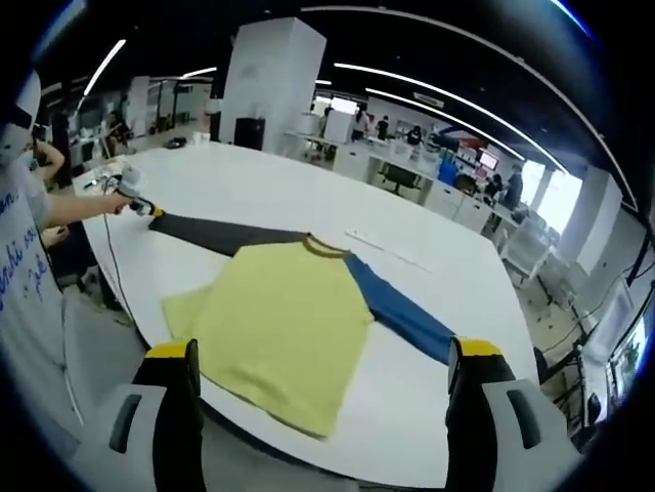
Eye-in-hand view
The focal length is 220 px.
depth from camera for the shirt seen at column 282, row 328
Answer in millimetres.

351 millimetres

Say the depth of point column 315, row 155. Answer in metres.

3.946 metres

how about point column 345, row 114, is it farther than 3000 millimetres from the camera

No

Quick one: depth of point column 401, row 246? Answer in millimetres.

676 millimetres

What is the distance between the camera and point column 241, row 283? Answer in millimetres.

410 millimetres

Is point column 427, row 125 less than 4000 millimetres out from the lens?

No

